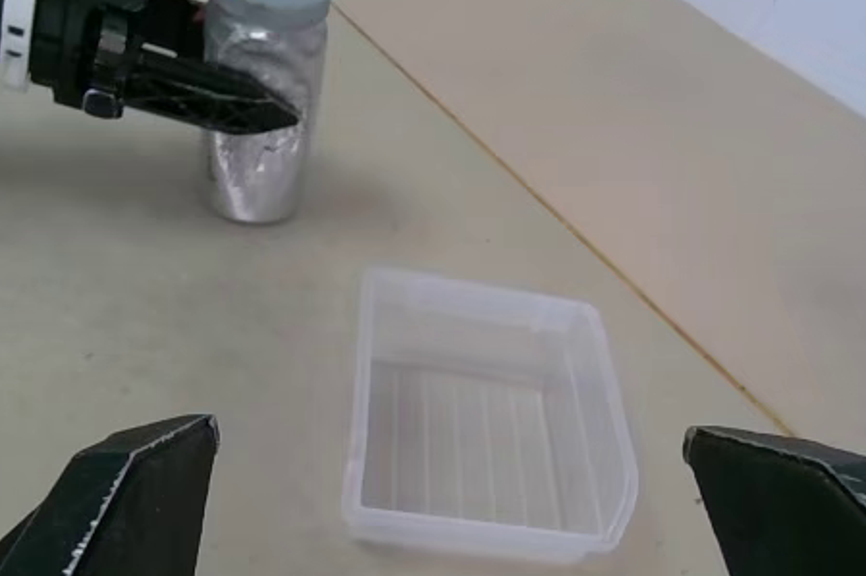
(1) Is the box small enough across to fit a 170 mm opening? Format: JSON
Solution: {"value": true}
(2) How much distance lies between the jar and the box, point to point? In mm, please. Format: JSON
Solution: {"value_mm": 148}
